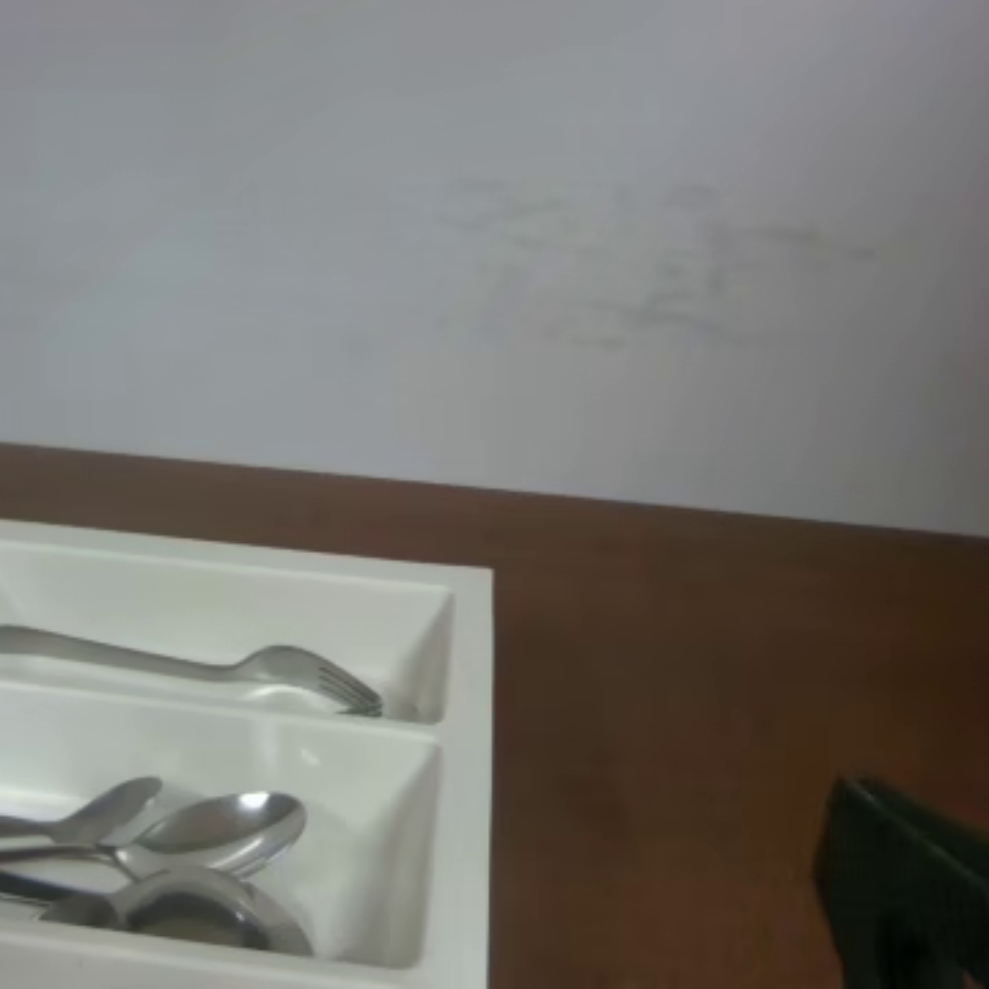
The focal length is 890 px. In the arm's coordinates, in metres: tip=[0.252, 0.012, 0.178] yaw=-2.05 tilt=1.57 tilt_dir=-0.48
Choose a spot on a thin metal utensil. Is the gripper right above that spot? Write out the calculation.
Thin metal utensil: at (284, 663)
Where the gripper would land: below the picture
Error right in the picture ≈ -0.038 m
Error up in the picture ≈ 0.271 m
Picture right, in the arm's axes = (cos(yaw), sin(yaw)) = (cos(-2.05), sin(-2.05)) = (-0.461, -0.887)
Picture up, in the arm's axes = (-sin(yaw), cos(yaw)) = (0.887, -0.461)
Move = error right * picture right + error up * picture up = -0.038 * (-0.461, -0.887) + 0.271 * (0.887, -0.461) = (0.258, -0.091) m
Target = tip + move = (0.252, 0.012) + (0.258, -0.091) = (0.510, -0.079) m
Length of the move = sqrt(0.258^2 + (-0.091)^2) = 0.274 m
Lined up (within 0.02 m)? 0.274 >= 0.02, so no
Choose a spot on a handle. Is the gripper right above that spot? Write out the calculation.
Handle: at (15, 641)
Where the gripper would land: below the picture
Error right in the picture ≈ -0.168 m
Error up in the picture ≈ 0.285 m
Picture right, in the arm's axes = (cos(yaw), sin(yaw)) = (cos(-2.05), sin(-2.05)) = (-0.461, -0.887)
Picture up, in the arm's axes = (-sin(yaw), cos(yaw)) = (0.887, -0.461)
Move = error right * picture right + error up * picture up = -0.168 * (-0.461, -0.887) + 0.285 * (0.887, -0.461) = (0.330, 0.018) m
Target = tip + move = (0.252, 0.012) + (0.330, 0.018) = (0.582, 0.030) m
Length of the move = sqrt(0.330^2 + 0.018^2) = 0.330 m
Lined up (within 0.02 m)? 0.330 >= 0.02, so no
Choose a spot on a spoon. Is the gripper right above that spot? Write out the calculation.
Spoon: at (234, 833)
Where the gripper would land: below the picture
Error right in the picture ≈ -0.044 m
Error up in the picture ≈ 0.162 m
Picture right, in the arm's axes = (cos(yaw), sin(yaw)) = (cos(-2.05), sin(-2.05)) = (-0.461, -0.887)
Picture up, in the arm's axes = (-sin(yaw), cos(yaw)) = (0.887, -0.461)
Move = error right * picture right + error up * picture up = -0.044 * (-0.461, -0.887) + 0.162 * (0.887, -0.461) = (0.164, -0.036) m
Target = tip + move = (0.252, 0.012) + (0.164, -0.036) = (0.416, -0.024) m
Length of the move = sqrt(0.164^2 + (-0.036)^2) = 0.168 m
Lined up (within 0.02 m)? 0.168 >= 0.02, so no
